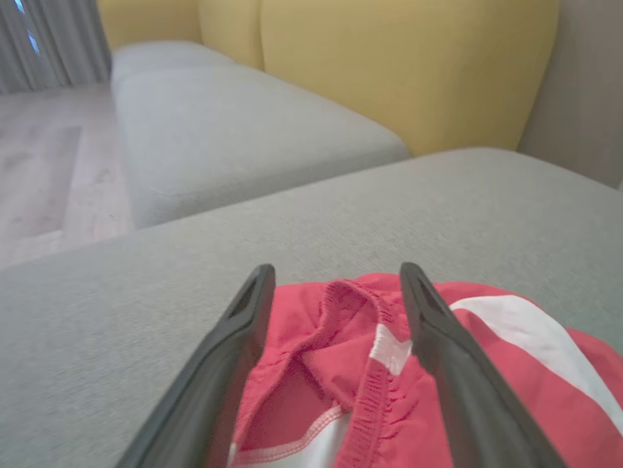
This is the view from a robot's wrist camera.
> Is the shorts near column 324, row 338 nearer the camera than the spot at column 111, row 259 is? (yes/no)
Yes
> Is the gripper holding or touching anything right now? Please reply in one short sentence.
The gripper's open fingers are over a piece of red and white fabric, but they don't clearly grip it.
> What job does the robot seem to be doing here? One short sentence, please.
It seems to be handling a piece of clothing on a sofa, perhaps to pick it up or fold it.
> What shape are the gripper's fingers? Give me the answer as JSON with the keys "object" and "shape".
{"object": "gripper fingers", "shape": "long and tapered, with narrow rounded tips"}
